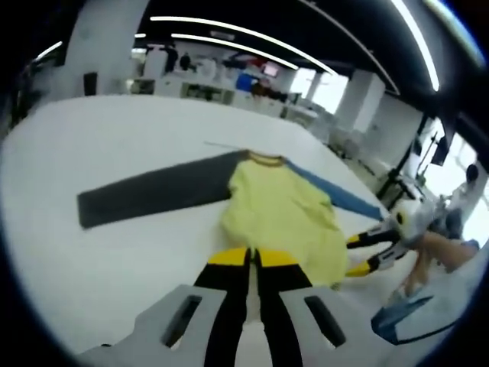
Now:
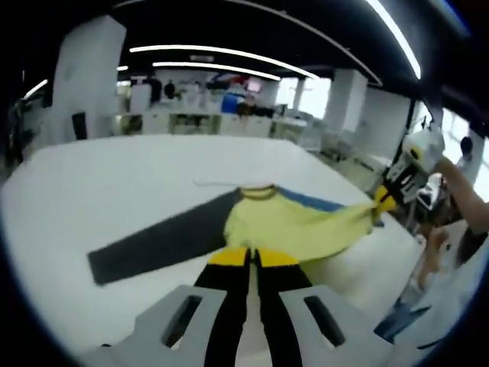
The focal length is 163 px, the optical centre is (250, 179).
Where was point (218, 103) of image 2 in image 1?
[233, 80]
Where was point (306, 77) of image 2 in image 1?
[325, 71]
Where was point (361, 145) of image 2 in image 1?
[368, 147]
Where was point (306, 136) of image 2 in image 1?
[315, 126]
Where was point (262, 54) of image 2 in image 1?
[284, 41]
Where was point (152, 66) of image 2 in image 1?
[171, 37]
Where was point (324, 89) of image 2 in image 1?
[340, 86]
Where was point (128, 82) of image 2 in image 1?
[144, 50]
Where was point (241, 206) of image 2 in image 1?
[247, 166]
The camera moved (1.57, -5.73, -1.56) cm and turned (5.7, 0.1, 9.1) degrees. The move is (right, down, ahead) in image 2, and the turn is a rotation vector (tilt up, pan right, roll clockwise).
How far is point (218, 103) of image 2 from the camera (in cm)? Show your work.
Match in image 1: (233, 80)
Lens distortion: too large to triangulate
Depth ~ 222.1 cm
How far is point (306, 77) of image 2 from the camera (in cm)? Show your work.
Match in image 1: (325, 71)
Lens distortion: too large to triangulate
Depth ~ 486.1 cm
